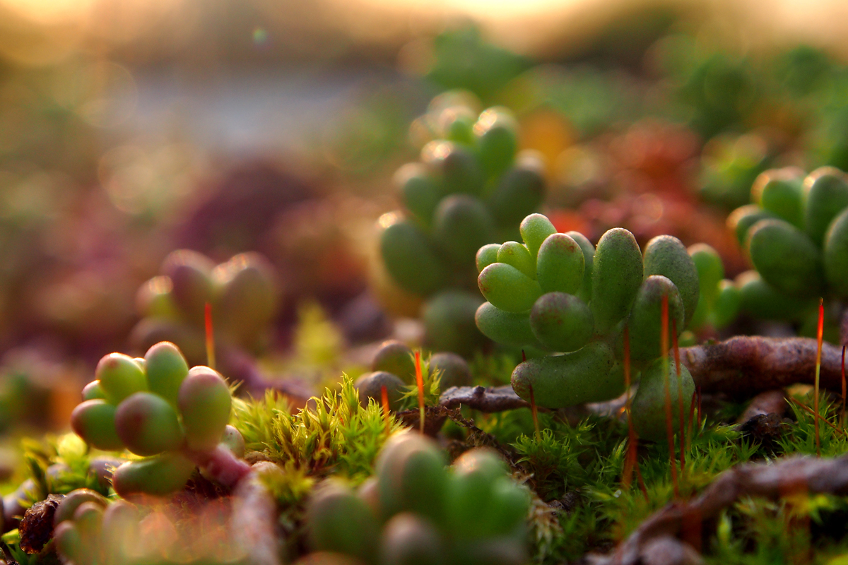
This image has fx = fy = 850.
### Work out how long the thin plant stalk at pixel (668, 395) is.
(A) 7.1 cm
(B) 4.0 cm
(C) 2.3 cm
(C) 2.3 cm

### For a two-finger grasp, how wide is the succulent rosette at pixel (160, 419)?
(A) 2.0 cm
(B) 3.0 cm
(A) 2.0 cm

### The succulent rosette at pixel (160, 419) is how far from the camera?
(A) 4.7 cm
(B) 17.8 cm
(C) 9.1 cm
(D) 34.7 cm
(C) 9.1 cm

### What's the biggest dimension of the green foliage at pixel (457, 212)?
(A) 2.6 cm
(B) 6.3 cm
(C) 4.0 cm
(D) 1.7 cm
(C) 4.0 cm

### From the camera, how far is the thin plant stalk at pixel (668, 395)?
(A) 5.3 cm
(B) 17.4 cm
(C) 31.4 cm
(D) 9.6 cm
(D) 9.6 cm

